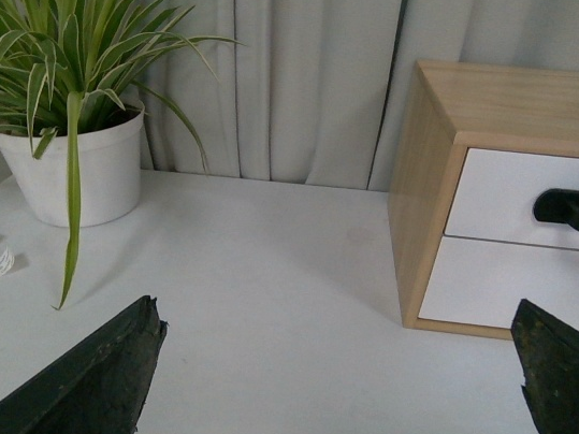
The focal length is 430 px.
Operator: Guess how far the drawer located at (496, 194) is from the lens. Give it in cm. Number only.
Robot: 34
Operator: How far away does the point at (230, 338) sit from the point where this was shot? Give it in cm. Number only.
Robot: 42
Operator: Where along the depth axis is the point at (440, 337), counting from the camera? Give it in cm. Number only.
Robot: 42
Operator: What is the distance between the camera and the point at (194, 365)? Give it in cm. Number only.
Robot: 39
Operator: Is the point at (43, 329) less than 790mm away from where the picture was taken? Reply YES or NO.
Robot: YES
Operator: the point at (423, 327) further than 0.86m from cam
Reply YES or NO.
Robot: NO
